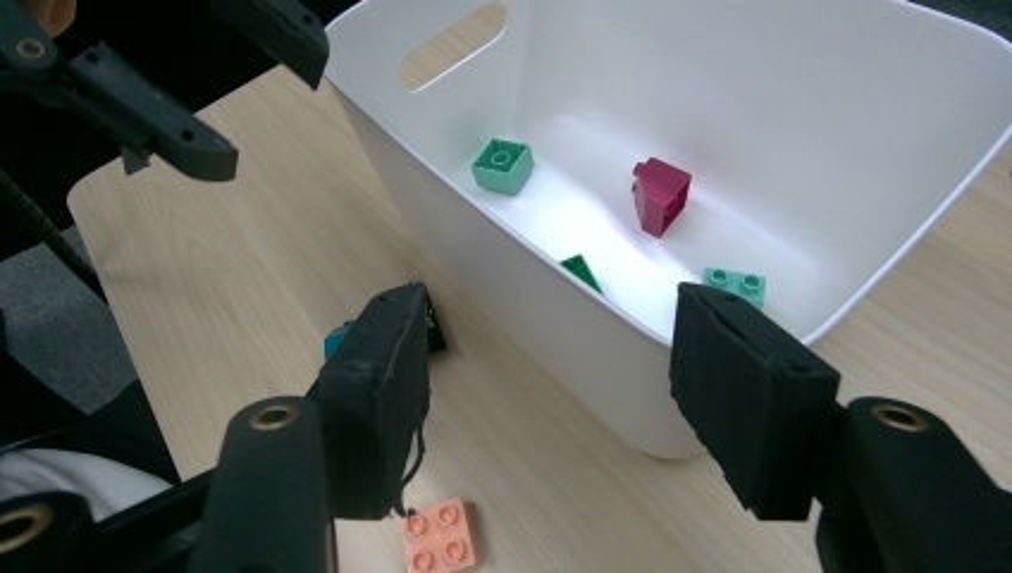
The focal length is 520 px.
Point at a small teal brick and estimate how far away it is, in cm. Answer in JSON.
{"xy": [504, 163], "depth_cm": 36.2}
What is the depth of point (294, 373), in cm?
32.5
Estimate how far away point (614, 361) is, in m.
0.181
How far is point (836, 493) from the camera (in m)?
0.067
